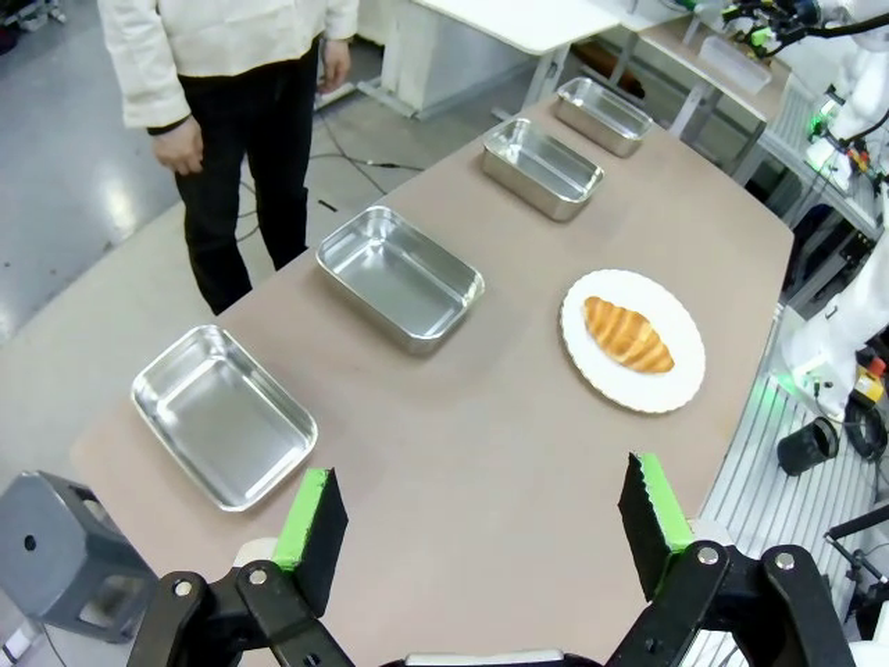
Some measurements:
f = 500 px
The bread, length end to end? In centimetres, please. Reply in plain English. The estimate for the length of the bread is 14.1 centimetres.
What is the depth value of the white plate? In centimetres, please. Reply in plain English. The white plate has a depth from the camera of 61.3 centimetres.
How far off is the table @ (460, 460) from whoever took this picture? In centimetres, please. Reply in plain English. Looking through the camera, the table is about 53.6 centimetres away.
